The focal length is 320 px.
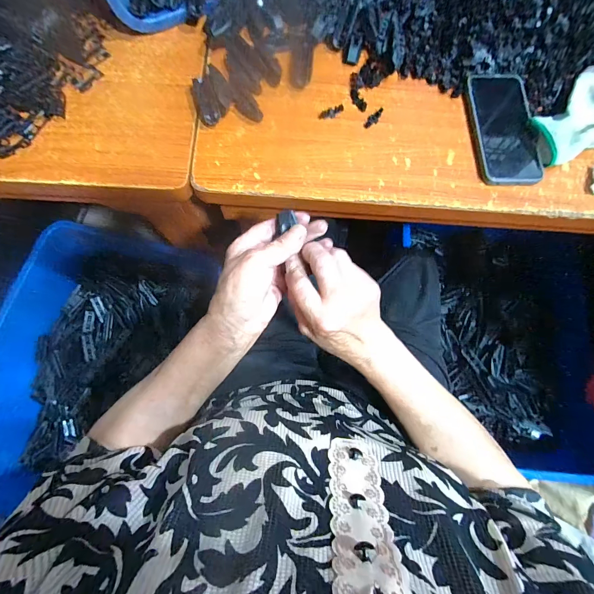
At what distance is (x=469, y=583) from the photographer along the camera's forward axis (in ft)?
0.59

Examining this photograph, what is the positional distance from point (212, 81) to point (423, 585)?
533mm

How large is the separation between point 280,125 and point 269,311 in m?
0.26

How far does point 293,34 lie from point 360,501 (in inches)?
22.26

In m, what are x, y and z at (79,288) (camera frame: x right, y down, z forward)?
(-0.540, -0.021, 0.783)

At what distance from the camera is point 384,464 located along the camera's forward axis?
251 millimetres

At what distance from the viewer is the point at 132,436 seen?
298 mm

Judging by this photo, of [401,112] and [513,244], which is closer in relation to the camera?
[401,112]

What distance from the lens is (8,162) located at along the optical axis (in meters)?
0.40

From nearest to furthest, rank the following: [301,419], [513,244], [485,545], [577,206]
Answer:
1. [485,545]
2. [301,419]
3. [577,206]
4. [513,244]

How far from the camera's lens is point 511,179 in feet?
1.33

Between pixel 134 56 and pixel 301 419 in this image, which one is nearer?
pixel 301 419

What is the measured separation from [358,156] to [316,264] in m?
0.21

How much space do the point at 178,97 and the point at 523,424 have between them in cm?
93.9

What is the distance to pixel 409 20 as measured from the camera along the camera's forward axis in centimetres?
45.2

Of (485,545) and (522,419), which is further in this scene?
(522,419)

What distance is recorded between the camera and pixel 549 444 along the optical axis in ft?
2.42

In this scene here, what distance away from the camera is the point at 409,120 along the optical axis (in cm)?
43.2

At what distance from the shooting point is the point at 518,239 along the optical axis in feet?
2.49

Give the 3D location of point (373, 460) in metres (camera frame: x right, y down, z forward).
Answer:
(0.061, 0.131, 0.252)

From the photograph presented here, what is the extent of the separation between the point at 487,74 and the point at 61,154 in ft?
1.90

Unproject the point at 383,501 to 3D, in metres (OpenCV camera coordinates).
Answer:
(0.061, 0.144, 0.222)

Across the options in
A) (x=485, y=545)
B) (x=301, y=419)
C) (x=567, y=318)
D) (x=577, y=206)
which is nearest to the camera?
(x=485, y=545)
